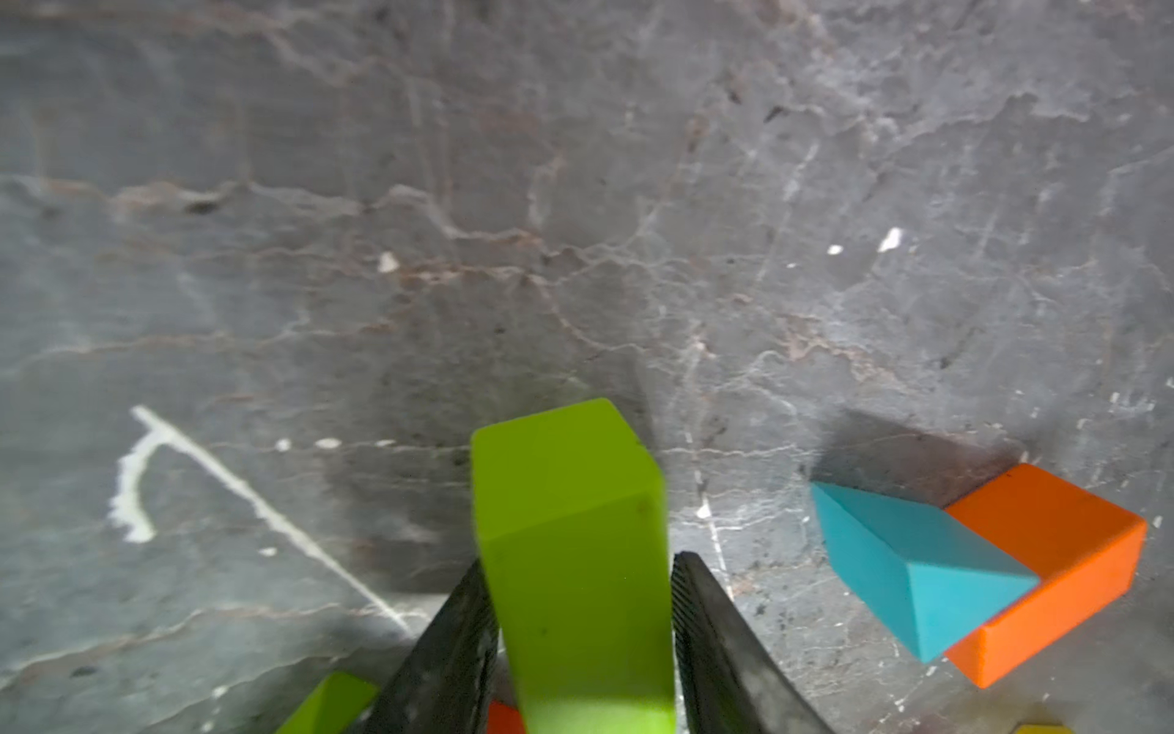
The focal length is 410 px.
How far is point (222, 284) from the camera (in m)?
0.065
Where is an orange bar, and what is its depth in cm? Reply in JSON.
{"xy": [1053, 526], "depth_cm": 11.9}
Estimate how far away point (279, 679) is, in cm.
8.9
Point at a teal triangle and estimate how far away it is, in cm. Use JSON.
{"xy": [923, 569], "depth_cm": 9.1}
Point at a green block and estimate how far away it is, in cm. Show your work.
Pixel: (613, 630)
Edge pixels: (485, 575), (668, 564)
Span in the image = √((668 − 485)² + (575 − 564)²) = 183 px
Real span ≈ 3.1 cm
Distance = focal length × real span / span in the image = 410 × 3.1 / 183 = 6.9 cm
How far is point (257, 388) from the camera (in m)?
0.071
